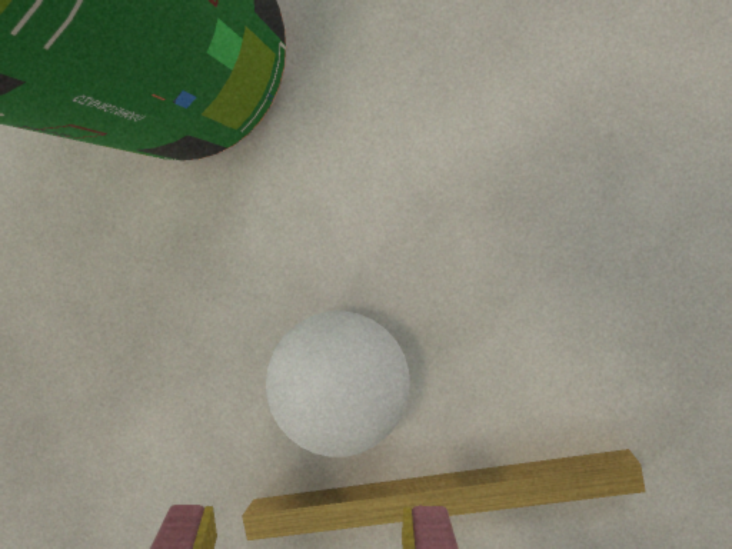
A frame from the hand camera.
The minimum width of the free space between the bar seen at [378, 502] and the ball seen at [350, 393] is 0.020 meters.
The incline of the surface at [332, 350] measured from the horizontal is 38 degrees.
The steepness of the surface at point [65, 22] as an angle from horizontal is 90 degrees.
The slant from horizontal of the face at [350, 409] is 22 degrees.
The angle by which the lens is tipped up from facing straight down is 10 degrees.
